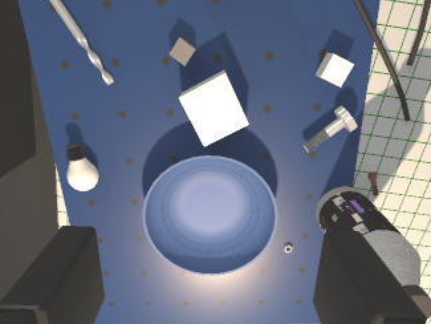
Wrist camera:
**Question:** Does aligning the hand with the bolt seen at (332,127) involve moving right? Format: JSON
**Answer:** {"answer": true}

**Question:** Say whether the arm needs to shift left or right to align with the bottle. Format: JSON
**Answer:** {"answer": "right"}

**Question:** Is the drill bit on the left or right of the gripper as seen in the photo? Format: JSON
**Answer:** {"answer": "left"}

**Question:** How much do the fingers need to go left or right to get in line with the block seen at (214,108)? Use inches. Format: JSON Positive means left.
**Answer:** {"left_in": -0.1}

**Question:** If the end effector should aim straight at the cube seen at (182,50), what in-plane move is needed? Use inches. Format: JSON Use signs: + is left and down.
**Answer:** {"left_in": 1.2, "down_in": -2.0}

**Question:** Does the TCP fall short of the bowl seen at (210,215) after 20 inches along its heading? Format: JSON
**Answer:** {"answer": false}

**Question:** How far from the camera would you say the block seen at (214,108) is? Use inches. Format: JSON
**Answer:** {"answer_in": 14.0}

